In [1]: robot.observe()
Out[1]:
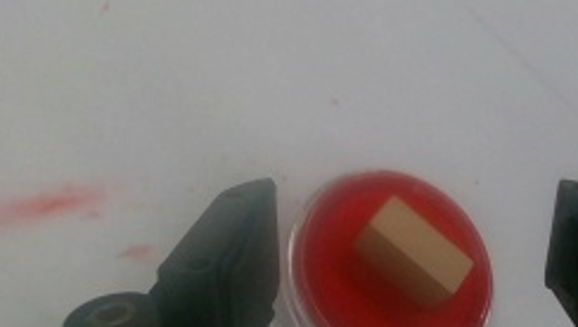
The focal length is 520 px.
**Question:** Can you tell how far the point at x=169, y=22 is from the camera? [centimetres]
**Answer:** Approx. 23.5 centimeters.

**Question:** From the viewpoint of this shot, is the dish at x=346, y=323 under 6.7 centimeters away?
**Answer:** No.

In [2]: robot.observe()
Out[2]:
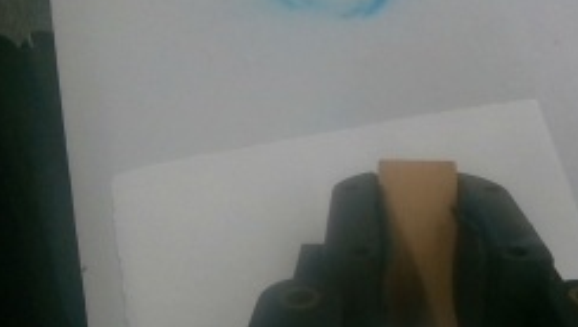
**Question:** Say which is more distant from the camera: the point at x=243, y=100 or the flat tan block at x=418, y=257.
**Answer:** The point at x=243, y=100.

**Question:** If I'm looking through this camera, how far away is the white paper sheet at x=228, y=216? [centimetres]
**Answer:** Approx. 17.4 centimeters.

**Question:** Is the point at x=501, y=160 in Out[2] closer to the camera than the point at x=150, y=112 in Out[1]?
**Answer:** Yes.

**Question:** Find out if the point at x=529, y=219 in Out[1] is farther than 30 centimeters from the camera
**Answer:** No.

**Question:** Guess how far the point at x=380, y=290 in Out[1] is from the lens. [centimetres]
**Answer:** Approx. 17.5 centimeters.

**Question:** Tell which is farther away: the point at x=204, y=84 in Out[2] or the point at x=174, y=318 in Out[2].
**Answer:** The point at x=204, y=84 in Out[2].

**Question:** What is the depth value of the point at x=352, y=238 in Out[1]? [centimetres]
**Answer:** Approx. 18.5 centimeters.

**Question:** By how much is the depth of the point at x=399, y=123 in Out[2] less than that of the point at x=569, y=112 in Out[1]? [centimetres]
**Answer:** 8.1 centimeters.

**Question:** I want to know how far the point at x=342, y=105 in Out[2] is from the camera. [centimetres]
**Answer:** Approx. 18.6 centimeters.

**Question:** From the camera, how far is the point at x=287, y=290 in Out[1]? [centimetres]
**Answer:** Approx. 18.4 centimeters.

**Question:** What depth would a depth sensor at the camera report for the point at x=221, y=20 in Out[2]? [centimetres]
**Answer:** Approx. 20.4 centimeters.

